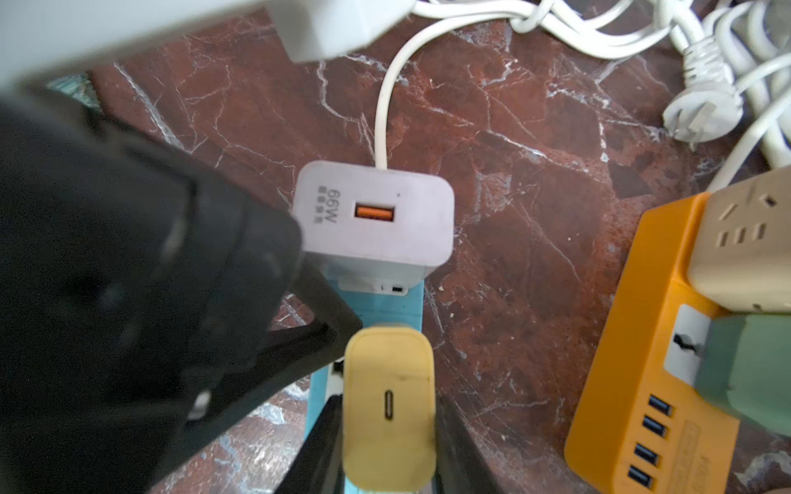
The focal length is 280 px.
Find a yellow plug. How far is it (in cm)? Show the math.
Location: (387, 385)
Opposite edges: (342, 408), (435, 408)
Size in pixels = 435 - 342 = 93 px
Real size ≈ 2.7 cm
Depth = focal length * real size / size in pixels = 280 * 2.7 / 93 = 8.1 cm
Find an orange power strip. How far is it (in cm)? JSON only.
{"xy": [633, 342], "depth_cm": 14.4}
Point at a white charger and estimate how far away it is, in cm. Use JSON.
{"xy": [376, 218], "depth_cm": 8.7}
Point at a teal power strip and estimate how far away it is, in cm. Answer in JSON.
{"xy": [376, 312], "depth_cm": 12.9}
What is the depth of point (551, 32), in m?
0.20
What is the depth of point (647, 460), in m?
0.13
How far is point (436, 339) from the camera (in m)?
0.16
